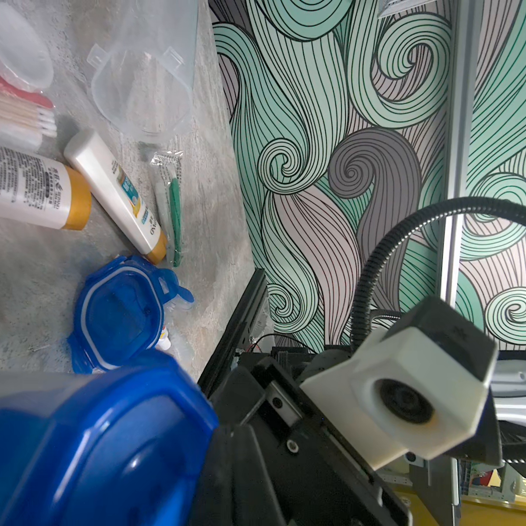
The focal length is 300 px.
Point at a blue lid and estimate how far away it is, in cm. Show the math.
Position in the image: (119, 314)
Opposite edges: (71, 350), (172, 270)
Apparent span = √((172 - 71)² + (350 - 270)²) = 129 px
Physical span ≈ 11.2 cm
Depth = focal length · physical span / apparent span = 300 · 11.2 / 129 = 26.0 cm
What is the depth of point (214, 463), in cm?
7.4
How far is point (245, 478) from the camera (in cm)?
6.9
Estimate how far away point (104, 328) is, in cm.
23.0
